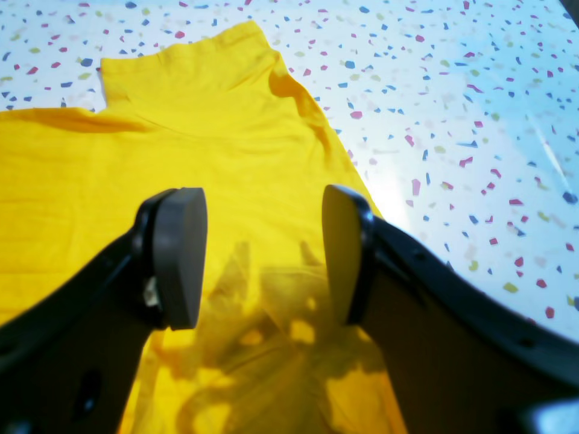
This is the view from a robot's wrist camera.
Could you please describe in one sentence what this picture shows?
A bright yellow piece of fabric lies on a white, multicoloured speckled surface, with two dark gripper fingers reaching in from the bottom corners.

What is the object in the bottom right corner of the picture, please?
A dark gripper finger

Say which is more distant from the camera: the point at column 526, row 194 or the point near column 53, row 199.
the point at column 526, row 194

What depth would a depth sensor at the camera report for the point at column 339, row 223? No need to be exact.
roughly 10 centimetres

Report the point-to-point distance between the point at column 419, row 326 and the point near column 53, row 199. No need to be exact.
roughly 32 centimetres

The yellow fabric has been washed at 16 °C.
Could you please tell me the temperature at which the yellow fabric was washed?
16 °C

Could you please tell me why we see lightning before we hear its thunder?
Light travels much faster than sound.

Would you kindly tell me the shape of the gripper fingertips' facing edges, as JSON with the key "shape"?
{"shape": "straight"}

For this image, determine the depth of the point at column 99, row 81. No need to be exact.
roughly 35 centimetres

